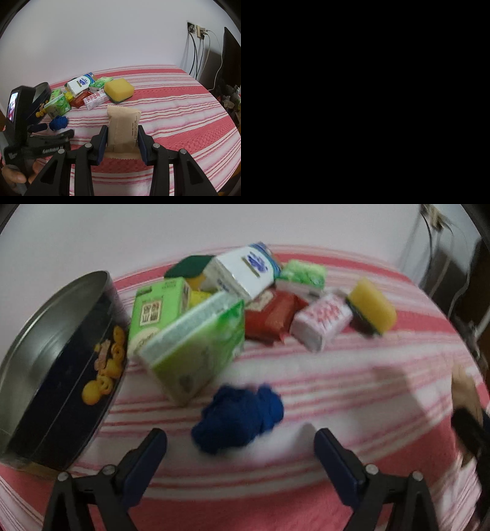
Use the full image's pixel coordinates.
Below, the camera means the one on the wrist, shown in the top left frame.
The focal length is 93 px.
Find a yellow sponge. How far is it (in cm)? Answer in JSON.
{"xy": [119, 89], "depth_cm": 23.1}
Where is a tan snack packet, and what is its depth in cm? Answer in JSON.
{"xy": [123, 125], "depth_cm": 10.5}
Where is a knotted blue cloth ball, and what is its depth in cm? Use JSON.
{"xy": [58, 122], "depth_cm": 19.1}
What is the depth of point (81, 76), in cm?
30.0
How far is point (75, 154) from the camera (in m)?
0.067
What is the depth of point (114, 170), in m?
0.125
